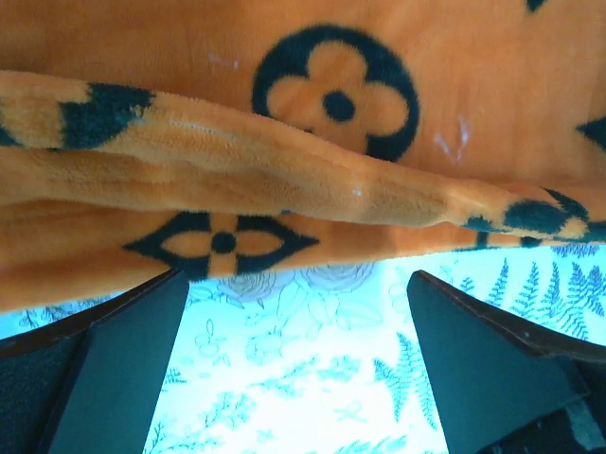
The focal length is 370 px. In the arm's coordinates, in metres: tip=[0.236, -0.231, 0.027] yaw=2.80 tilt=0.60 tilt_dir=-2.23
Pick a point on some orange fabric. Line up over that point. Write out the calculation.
Orange fabric: at (453, 113)
Going straight down, the gripper lands at: (292, 270)
Gap right in the picture ≈ 0.061 m
Gap up in the picture ≈ 0.063 m
Picture right, in the arm's axes = (cos(yaw), sin(yaw)) = (cos(2.80), sin(2.80)) = (-0.942, 0.335)
Picture up, in the arm's axes = (-sin(yaw), cos(yaw)) = (-0.335, -0.942)
Move = gap right × picture right + gap up × picture up = 0.061 × (-0.942, 0.335) + 0.063 × (-0.335, -0.942) = (-0.079, -0.039) m
Target = tip + move = (0.236, -0.231) + (-0.079, -0.039) = (0.157, -0.270) m
Distance to move = √((-0.079)² + (-0.039)²) = 0.088 m
Lined up to begin with (within 0.02 m)? 0.088 ≥ 0.02, so no
